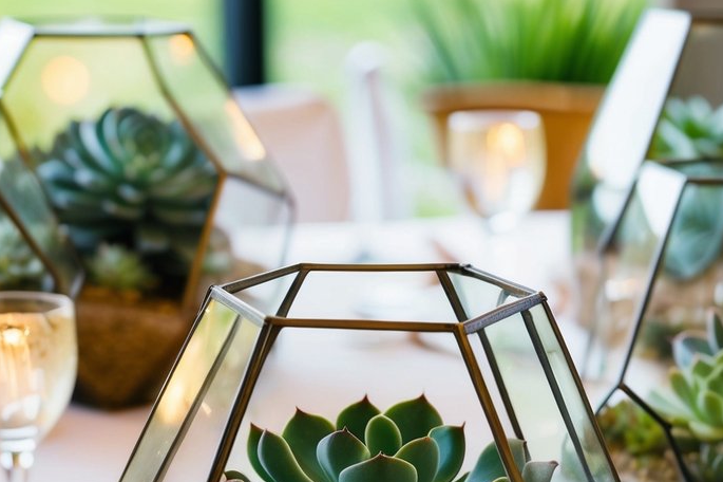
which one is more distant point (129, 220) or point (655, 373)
point (129, 220)
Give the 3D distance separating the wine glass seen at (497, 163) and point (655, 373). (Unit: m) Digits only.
0.45
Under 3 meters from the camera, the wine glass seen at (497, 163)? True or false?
True.
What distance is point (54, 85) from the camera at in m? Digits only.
1.27
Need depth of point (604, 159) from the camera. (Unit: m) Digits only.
1.34
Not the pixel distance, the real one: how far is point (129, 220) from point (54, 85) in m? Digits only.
0.10
